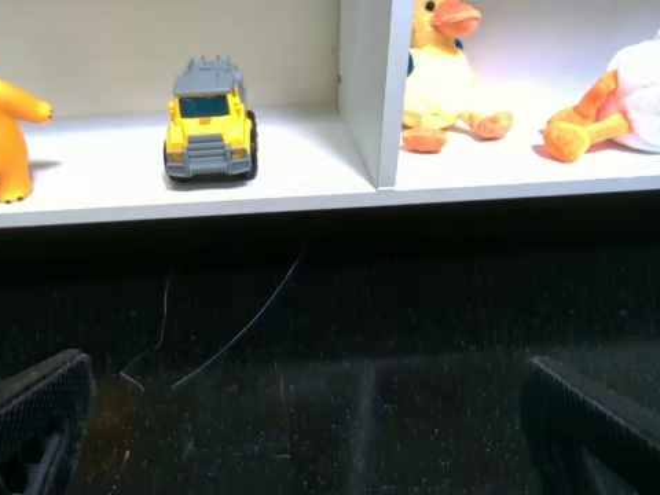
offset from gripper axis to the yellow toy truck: Left: 0.056 m / up: 0.018 m
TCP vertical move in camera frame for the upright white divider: Up
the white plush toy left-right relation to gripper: Right
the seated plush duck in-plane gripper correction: Right: 0.113 m / up: 0.039 m
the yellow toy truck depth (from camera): 0.287 m
